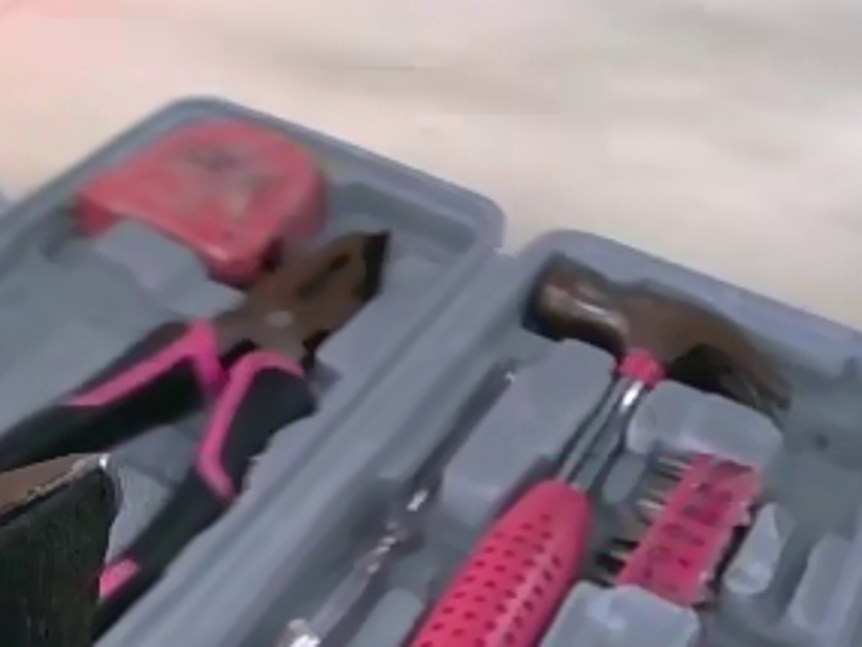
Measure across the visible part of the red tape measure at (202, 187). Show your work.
Physical span ≈ 5.9 cm
Opposite edges: (125, 159), (312, 228)
Apparent span = √((312 - 125)² + (228 - 159)²) = 199 px
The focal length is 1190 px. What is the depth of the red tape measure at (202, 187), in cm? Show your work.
Distance from the camera = focal length · physical span / apparent span = 1190 · 5.9 / 199 = 35.3 cm
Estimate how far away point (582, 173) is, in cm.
39.8
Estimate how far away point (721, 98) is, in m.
0.444
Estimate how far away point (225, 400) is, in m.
0.281
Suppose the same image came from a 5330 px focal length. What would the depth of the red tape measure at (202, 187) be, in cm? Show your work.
Distance from the camera = focal length · physical span / apparent span = 5330 · 5.9 / 199 = 158.0 cm
